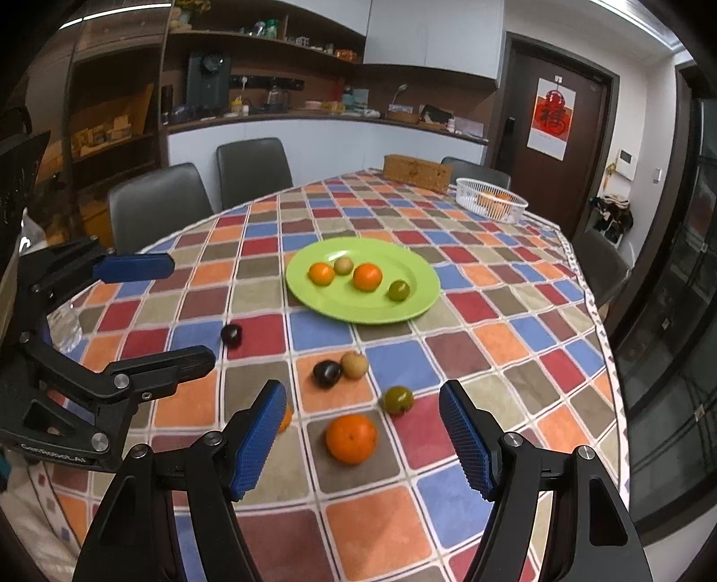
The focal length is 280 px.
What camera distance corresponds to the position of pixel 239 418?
0.089m

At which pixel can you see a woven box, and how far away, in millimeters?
[417,173], 925 millimeters

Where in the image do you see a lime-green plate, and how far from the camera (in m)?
(417, 309), 0.340 m

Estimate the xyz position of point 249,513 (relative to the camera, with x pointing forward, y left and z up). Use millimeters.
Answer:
(155, 87, -156)

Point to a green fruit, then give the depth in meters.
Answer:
(398,400), 0.233 meters

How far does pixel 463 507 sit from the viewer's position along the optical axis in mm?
174

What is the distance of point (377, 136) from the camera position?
1.844 m

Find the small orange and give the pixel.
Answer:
(285, 419)

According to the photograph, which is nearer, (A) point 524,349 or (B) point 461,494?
(B) point 461,494

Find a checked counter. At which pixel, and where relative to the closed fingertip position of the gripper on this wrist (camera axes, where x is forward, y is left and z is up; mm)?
[516, 340], offset (213, -212, -8)

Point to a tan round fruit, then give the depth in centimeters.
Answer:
(355, 365), 26.1 centimeters

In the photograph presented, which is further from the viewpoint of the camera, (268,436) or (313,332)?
(313,332)

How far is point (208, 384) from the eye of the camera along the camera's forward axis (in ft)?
0.790

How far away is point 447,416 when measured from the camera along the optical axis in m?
0.108

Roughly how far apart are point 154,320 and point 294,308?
0.201m

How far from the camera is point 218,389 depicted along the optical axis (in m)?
0.239

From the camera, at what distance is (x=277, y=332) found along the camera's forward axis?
1.016 ft

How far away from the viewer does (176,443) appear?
0.604 ft

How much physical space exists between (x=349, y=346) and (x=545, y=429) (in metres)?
0.244

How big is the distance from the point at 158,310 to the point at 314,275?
0.769 ft

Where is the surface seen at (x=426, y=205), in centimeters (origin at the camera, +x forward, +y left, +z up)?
(76.9, -19.0, 30.7)

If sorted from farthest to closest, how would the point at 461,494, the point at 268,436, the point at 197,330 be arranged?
1. the point at 197,330
2. the point at 461,494
3. the point at 268,436
